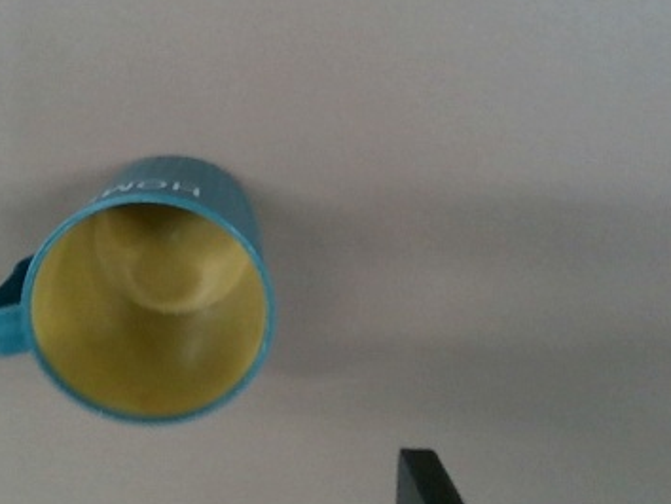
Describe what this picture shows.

A blue mug with a yellow inside and a handle on the left is seen from above on a plain greyish surface, with a dark gripper tip poking in at the bottom edge.

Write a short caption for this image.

Blue mug with yellow interior

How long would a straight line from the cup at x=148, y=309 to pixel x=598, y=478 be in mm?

about 237 millimetres

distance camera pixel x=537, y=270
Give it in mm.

about 352 millimetres

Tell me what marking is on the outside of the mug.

It has pale lettering, upside down in this view, that seems to include "HOM".

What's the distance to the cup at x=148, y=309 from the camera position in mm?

about 331 millimetres

